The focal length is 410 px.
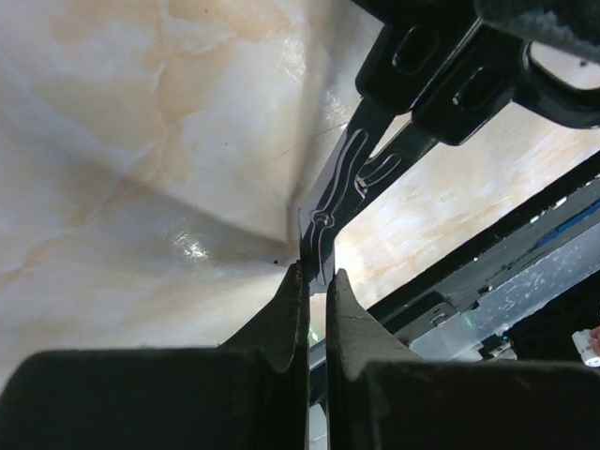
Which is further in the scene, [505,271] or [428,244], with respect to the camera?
[505,271]

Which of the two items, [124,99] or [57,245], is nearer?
[124,99]

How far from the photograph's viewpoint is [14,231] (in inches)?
3.33

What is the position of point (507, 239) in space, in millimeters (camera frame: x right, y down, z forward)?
(138, 10, 263)

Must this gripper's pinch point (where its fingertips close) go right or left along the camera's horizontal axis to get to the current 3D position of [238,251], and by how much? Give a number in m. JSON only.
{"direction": "left", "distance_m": 0.026}

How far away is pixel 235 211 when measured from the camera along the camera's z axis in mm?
112

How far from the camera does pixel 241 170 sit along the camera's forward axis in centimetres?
10.0

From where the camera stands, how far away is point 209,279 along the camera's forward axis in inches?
5.31

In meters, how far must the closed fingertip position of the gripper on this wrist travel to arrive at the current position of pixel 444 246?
0.103

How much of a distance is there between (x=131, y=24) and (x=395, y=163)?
2.42 inches

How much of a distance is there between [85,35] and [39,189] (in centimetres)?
3.3

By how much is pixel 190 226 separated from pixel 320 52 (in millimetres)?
55

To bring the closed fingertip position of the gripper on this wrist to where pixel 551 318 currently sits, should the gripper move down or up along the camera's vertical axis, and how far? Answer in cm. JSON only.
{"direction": "down", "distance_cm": 16.2}

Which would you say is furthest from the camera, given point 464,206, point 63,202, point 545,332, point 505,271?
point 545,332

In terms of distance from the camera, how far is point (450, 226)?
7.85 inches

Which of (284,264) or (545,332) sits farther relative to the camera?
(545,332)

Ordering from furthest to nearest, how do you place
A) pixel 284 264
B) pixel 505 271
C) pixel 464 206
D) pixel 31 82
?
pixel 505 271
pixel 464 206
pixel 284 264
pixel 31 82

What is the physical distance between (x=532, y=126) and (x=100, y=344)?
6.92 inches

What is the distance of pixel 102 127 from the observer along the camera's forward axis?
0.246 ft

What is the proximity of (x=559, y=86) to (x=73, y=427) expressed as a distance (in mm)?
83

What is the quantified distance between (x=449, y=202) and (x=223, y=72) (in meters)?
0.128

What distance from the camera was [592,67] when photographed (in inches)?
5.36

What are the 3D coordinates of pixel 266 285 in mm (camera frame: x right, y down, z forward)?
(-13, 23, 158)

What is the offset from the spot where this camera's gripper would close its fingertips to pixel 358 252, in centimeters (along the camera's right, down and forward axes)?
(1.8, -0.8, 2.3)

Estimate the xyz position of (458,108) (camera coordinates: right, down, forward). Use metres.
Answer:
(0.030, -0.022, 0.076)

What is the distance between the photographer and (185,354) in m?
0.034

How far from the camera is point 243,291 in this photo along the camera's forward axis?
0.501ft
